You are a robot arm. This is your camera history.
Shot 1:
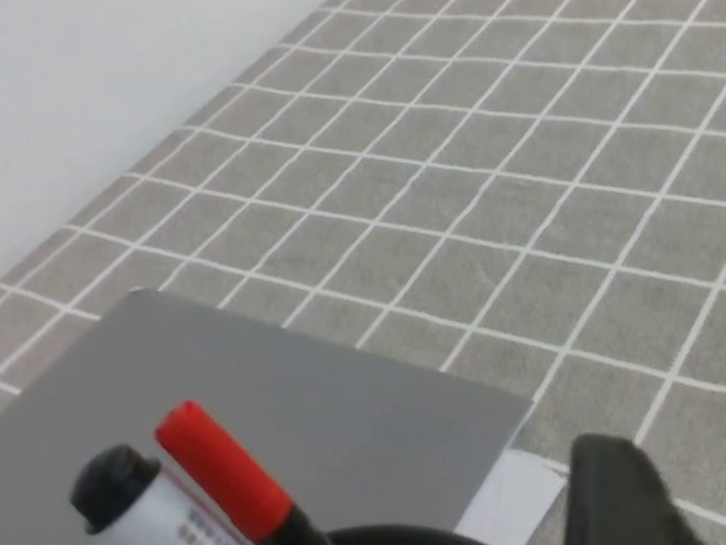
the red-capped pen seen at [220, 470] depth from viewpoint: 153 millimetres
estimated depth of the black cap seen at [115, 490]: 149 millimetres
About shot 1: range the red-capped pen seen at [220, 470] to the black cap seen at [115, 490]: 17 millimetres
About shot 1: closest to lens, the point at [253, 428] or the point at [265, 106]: the point at [253, 428]
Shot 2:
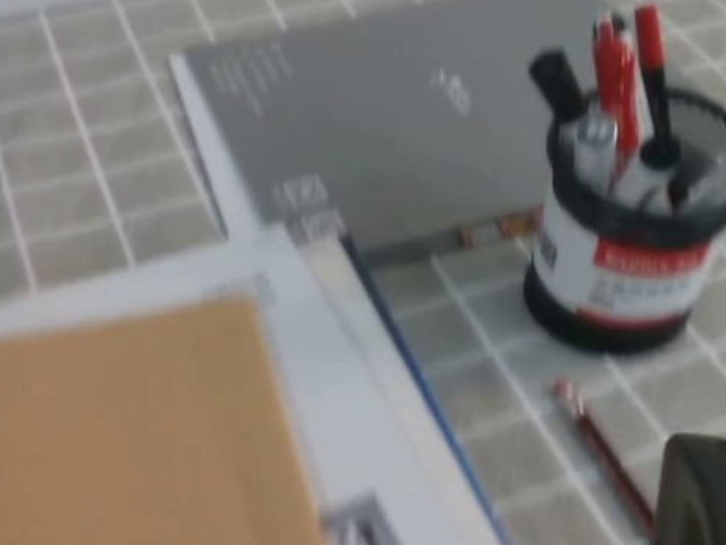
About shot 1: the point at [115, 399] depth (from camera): 374 millimetres
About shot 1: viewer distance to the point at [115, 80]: 510 millimetres
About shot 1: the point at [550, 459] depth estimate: 293 millimetres
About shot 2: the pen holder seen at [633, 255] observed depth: 377 millimetres
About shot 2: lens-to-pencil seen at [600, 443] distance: 393 millimetres
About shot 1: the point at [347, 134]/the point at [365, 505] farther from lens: the point at [347, 134]
